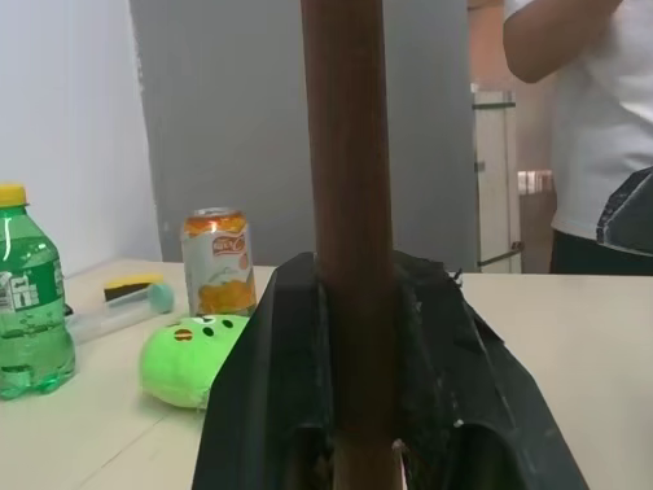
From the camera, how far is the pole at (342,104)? The pole at (342,104) sits about 6.9 centimeters away.
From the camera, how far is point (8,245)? Point (8,245) sits about 36.4 centimeters away.
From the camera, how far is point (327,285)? Point (327,285) sits about 7.8 centimeters away.
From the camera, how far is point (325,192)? Point (325,192) sits about 7.3 centimeters away.
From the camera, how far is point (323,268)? Point (323,268) sits about 7.8 centimeters away.
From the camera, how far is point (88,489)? Point (88,489) sits about 28.2 centimeters away.
